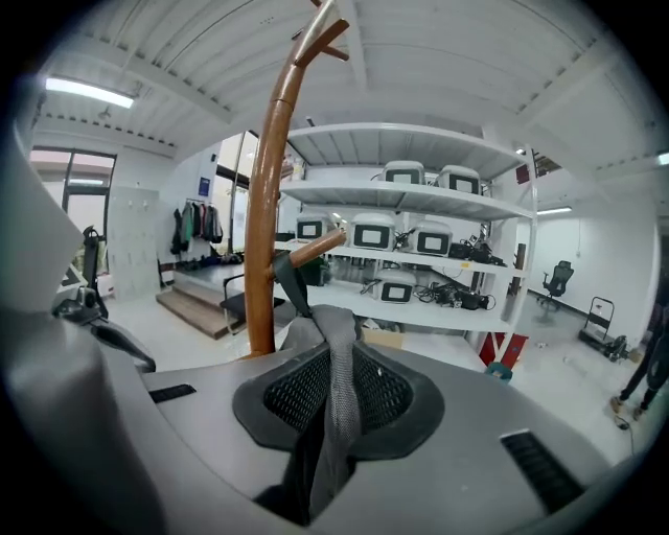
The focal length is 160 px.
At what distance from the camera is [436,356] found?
1.137 m

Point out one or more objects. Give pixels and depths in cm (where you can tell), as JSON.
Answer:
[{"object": "peg", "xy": [314, 248], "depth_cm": 15.8}, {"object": "grey webbing strap", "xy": [338, 361]}]

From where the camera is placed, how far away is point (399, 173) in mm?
954

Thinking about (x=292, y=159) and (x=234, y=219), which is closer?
(x=292, y=159)

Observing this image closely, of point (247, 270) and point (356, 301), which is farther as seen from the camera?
point (356, 301)

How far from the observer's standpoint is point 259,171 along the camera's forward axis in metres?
0.136

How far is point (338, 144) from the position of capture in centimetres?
107.3

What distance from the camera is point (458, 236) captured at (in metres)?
1.490

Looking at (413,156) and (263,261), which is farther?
(413,156)

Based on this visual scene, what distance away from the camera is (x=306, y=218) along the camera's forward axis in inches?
47.84

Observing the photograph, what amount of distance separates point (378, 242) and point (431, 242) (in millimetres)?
379

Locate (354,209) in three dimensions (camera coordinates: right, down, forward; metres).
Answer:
(0.132, -0.562, 1.491)

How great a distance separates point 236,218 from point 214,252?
1.289 metres

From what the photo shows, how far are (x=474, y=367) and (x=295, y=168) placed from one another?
6.916ft

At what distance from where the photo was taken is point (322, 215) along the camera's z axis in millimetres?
1179

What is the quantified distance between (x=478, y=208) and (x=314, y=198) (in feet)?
4.236

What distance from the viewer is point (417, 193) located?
2.835 feet

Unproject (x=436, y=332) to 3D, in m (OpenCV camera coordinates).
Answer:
(1.034, 0.724, 1.492)
